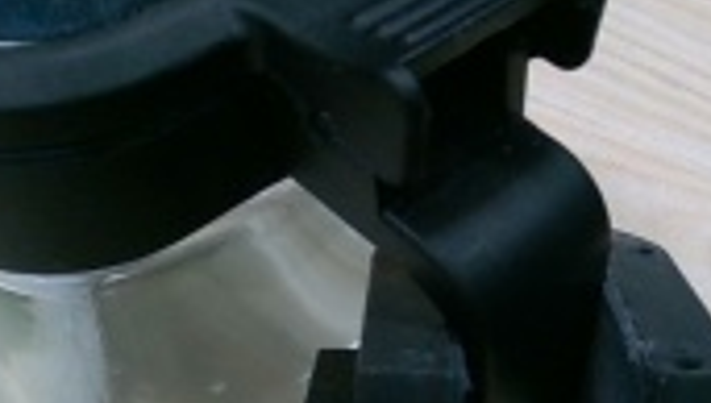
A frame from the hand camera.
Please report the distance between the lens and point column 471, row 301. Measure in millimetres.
64

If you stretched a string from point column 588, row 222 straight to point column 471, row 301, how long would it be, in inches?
0.5

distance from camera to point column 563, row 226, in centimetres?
6.8

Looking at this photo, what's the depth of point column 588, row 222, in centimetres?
7.0

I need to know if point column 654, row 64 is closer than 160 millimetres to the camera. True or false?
False

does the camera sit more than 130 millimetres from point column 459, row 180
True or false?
False

